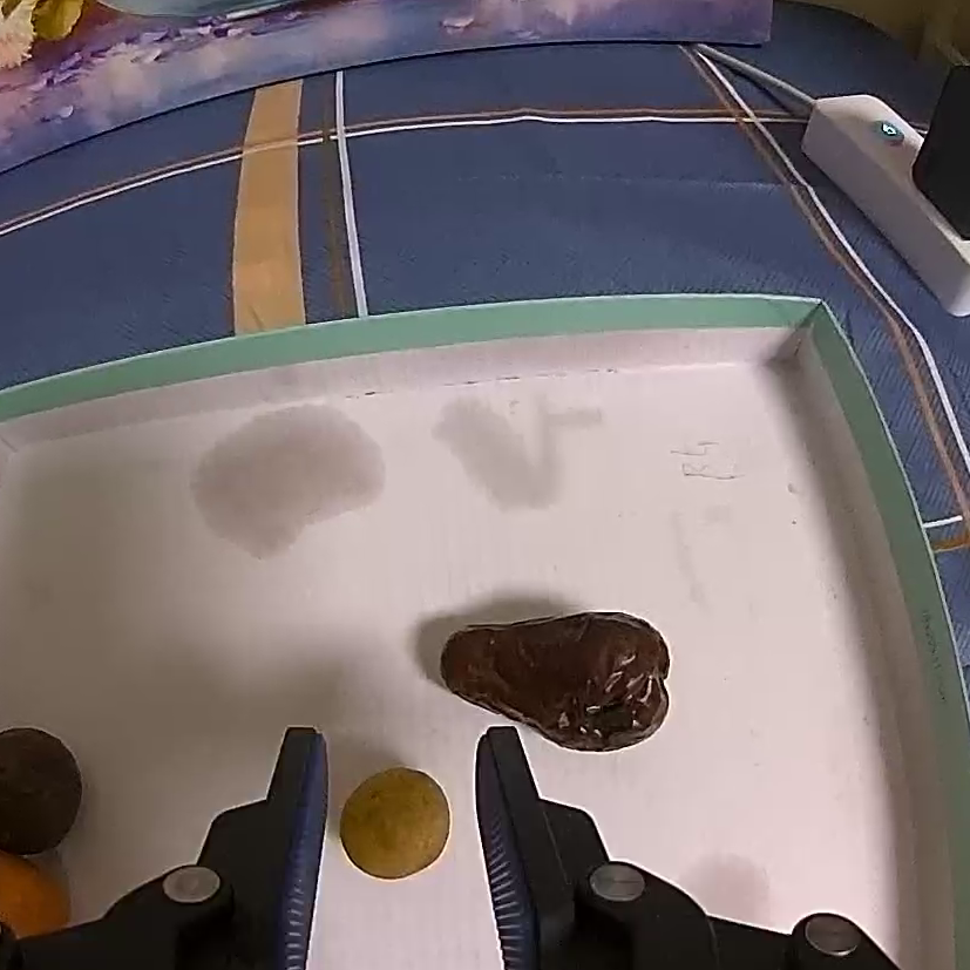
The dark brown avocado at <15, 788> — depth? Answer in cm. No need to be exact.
16 centimetres
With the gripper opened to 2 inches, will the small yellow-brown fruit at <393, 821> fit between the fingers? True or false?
True
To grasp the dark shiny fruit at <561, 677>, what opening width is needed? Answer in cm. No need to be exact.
3 centimetres
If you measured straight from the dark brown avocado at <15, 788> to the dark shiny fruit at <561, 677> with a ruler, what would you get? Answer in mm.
139 millimetres
